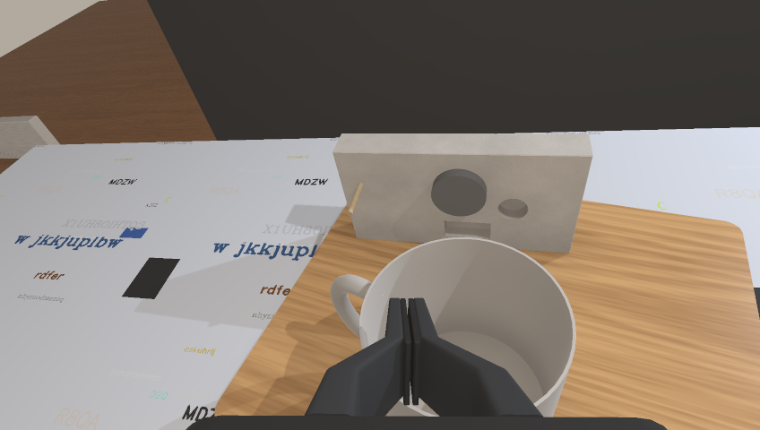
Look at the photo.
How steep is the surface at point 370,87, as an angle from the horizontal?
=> Roughly 90 deg
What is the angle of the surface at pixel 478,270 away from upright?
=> Roughly 0 deg
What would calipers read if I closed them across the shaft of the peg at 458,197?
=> Roughly 1.5 inches
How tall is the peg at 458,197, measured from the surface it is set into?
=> Roughly 0.3 inches
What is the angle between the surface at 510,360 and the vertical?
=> Roughly 90 deg
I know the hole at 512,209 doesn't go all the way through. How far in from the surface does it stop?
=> Roughly 0.4 inches
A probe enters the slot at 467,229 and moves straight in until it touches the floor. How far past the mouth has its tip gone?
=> Roughly 0.4 inches
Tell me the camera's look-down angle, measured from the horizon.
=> Roughly 44 deg
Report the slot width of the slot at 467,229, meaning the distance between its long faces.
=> Roughly 0.7 inches
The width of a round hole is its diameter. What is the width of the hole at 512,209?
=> Roughly 0.8 inches
